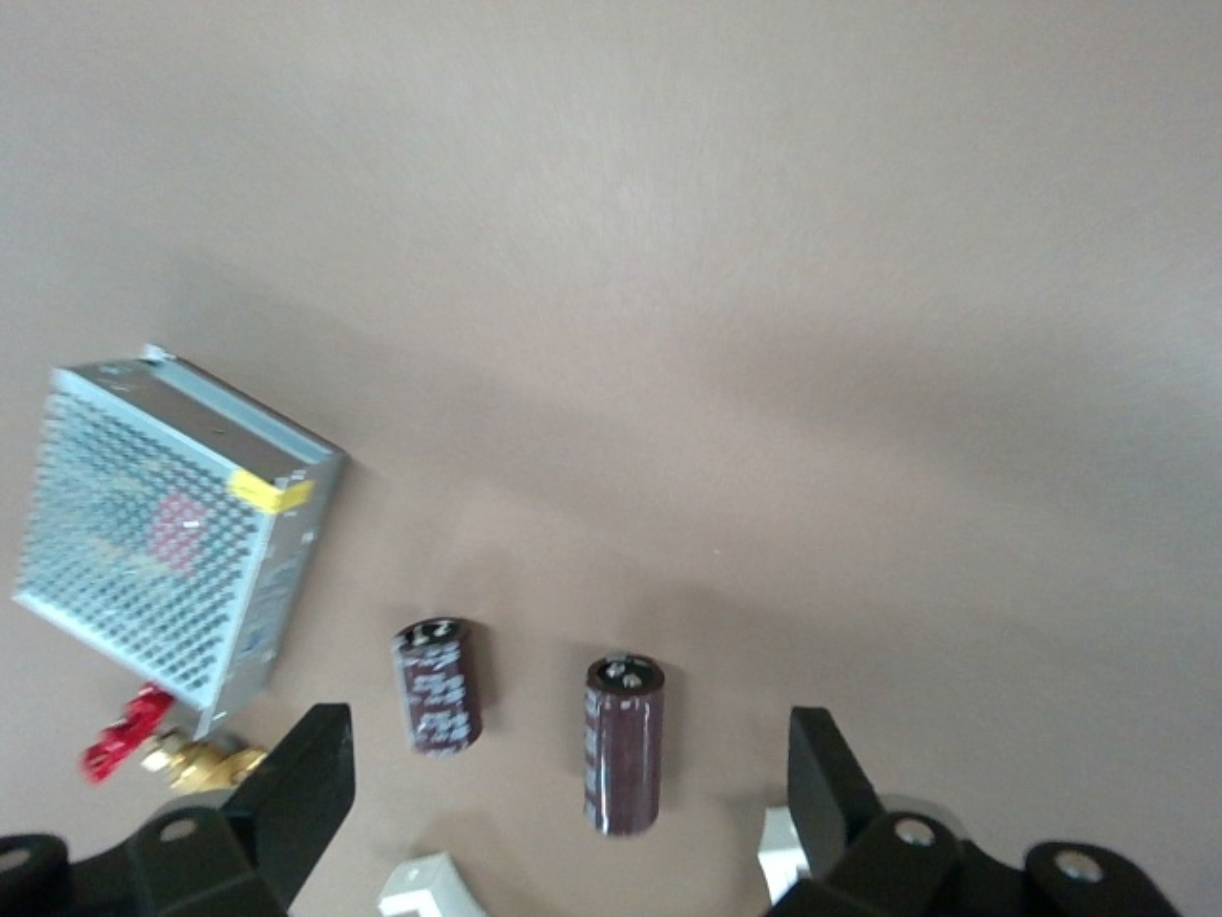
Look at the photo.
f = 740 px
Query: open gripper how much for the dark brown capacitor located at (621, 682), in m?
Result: About 0.028 meters
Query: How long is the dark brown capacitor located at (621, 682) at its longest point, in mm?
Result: About 67 millimeters
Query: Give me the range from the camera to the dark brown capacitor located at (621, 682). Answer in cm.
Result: About 27.5 centimeters
